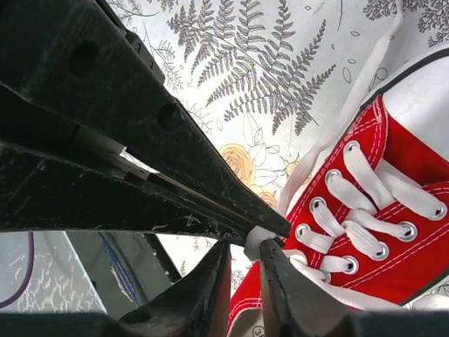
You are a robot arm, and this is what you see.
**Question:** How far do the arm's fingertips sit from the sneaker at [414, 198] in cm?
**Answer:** around 8.0 centimeters

